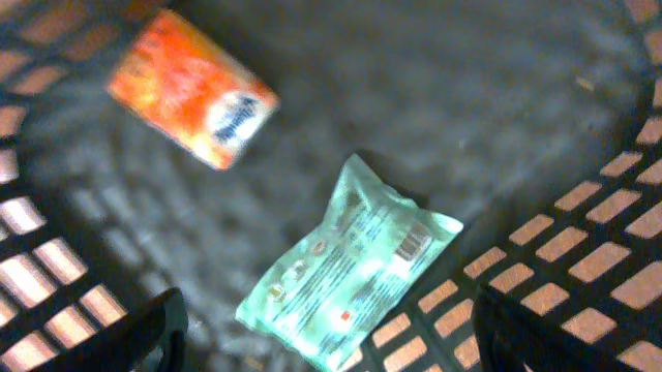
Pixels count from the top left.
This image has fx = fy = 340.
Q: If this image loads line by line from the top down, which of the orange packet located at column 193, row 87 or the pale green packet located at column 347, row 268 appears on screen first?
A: the orange packet
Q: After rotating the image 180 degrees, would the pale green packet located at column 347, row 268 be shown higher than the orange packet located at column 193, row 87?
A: yes
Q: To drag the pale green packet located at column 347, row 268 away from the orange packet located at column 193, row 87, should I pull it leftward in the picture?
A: no
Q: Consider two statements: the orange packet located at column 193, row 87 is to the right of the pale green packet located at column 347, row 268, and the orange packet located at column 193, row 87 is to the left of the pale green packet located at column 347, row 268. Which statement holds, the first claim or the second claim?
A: the second claim
